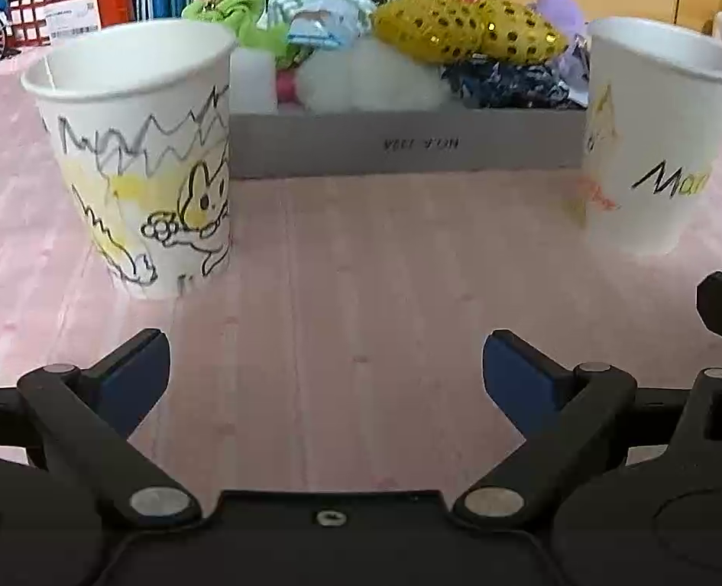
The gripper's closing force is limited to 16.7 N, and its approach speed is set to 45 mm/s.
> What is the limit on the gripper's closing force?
The gripper's closing force is limited to 16.7 N.
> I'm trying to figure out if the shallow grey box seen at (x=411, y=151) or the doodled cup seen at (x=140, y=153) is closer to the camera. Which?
the doodled cup
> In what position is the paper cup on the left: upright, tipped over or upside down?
The paper cup on the left is upright.
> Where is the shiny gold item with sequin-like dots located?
The shiny gold item is in the grey box, among other soft items.
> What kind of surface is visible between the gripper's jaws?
A pale pink wood-grain surface
